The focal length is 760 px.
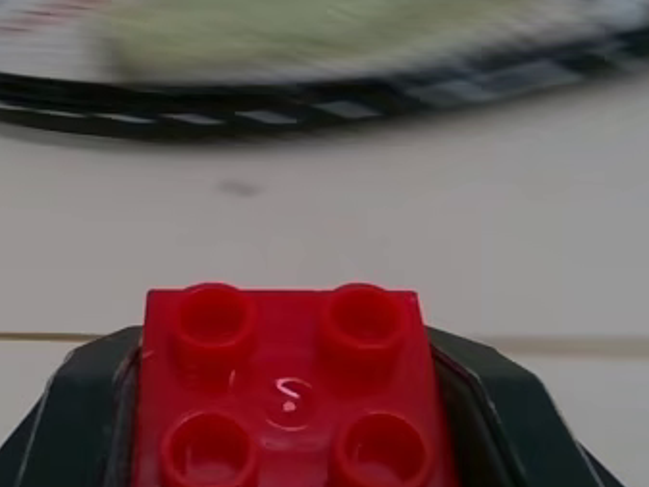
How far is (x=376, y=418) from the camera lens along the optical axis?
0.071 meters

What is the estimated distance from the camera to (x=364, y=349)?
0.252 feet

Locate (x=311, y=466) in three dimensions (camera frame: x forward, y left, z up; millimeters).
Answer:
(71, 1, -21)

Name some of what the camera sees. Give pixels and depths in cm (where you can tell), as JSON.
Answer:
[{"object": "black tennis racket", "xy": [197, 95]}, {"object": "red studded plastic brick", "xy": [289, 472], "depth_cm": 7.0}]

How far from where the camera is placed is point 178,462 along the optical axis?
68 millimetres

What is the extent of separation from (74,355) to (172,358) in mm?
10

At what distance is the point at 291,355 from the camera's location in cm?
8.0

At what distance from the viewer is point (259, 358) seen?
0.079 m

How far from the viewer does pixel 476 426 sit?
0.071 metres

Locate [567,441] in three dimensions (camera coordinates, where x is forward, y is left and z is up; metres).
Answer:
(0.068, -0.021, -0.017)

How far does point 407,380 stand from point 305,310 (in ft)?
0.043

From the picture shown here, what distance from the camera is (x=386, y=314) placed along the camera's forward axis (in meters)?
0.081

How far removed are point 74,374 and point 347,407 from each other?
27mm

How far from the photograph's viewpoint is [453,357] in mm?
80
